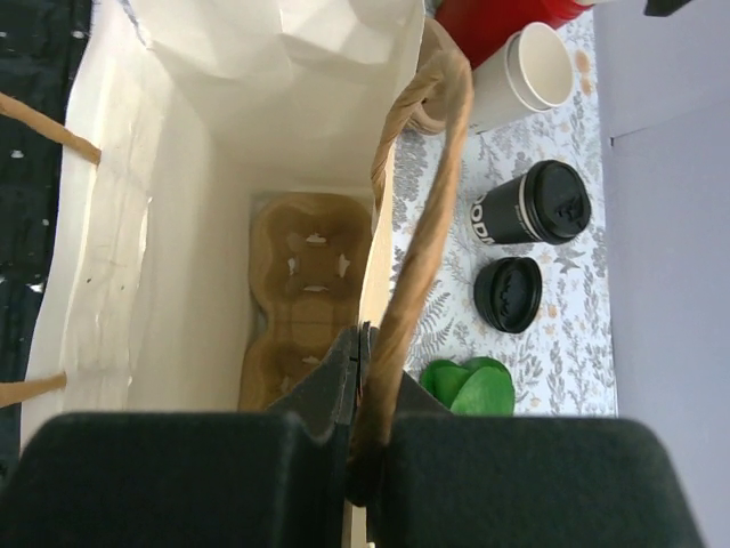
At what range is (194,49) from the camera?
0.712ft

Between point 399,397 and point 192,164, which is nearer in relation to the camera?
point 399,397

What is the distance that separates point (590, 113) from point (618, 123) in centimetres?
5.2

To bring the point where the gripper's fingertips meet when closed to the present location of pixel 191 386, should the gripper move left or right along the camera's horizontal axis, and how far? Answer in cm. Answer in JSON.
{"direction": "left", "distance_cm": 10.5}

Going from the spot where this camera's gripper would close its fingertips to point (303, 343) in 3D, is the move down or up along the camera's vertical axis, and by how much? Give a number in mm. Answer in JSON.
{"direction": "down", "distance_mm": 29}

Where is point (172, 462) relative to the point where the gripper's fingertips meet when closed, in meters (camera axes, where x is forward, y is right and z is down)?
(-0.118, -0.012, -0.006)

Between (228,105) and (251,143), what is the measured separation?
38 mm

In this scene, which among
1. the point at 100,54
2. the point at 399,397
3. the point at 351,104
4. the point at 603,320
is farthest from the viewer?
the point at 603,320

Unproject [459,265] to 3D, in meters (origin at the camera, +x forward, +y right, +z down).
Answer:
(0.534, 0.111, -0.016)

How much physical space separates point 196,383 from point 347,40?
21.3 centimetres

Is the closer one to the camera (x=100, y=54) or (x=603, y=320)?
(x=100, y=54)

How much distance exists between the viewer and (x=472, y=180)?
0.561m

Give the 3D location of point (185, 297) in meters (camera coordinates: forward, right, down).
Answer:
(0.265, -0.107, 0.011)

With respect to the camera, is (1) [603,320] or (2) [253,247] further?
(1) [603,320]

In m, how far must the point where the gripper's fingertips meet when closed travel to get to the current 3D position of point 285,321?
0.197

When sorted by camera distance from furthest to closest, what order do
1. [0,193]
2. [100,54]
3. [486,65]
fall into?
1. [486,65]
2. [0,193]
3. [100,54]

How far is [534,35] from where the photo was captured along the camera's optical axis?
0.455 m

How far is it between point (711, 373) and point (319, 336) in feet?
1.871

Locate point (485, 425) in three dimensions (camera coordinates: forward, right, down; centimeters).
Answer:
(3.3, 0.9, 1.1)

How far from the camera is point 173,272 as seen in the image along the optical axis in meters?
0.253

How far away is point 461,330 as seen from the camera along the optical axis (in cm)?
52.7

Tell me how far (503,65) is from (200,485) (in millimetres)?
501

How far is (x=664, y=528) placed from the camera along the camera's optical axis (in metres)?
0.029

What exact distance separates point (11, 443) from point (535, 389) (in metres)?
0.544

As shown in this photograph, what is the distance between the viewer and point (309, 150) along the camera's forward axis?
0.994 ft

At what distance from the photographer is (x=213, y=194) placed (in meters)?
0.289

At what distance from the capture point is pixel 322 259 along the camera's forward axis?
34.9 centimetres
